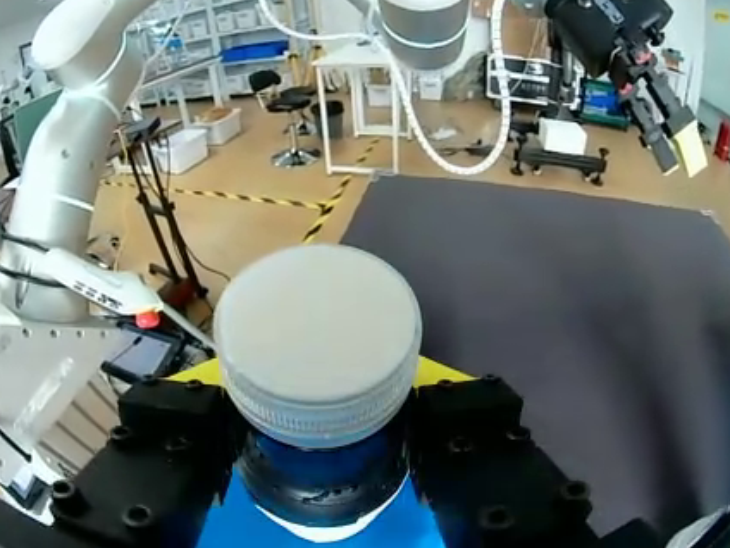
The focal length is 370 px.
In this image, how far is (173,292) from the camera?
52.01 inches

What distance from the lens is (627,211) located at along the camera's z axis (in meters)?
0.481

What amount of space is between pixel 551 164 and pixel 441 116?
4.487 feet

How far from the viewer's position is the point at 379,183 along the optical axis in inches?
22.31

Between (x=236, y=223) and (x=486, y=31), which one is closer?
(x=236, y=223)

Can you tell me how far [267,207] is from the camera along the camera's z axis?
1.997 m

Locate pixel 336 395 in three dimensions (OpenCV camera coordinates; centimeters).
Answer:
(-0.5, 2.3, 6.7)

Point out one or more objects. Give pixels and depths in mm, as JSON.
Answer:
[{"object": "grey cap", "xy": [319, 333], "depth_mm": 74}]

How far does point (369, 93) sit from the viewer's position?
3.179 meters

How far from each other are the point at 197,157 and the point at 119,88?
7.942 feet

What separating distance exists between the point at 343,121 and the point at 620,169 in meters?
2.368

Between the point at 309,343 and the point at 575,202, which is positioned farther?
the point at 575,202

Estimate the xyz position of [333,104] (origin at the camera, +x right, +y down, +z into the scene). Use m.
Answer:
(-0.238, -1.324, 2.629)

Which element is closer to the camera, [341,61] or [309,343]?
[309,343]

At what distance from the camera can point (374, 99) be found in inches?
126.25

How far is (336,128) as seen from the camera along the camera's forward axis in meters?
2.645

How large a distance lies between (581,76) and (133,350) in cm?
405.0

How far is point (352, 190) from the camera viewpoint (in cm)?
211.4
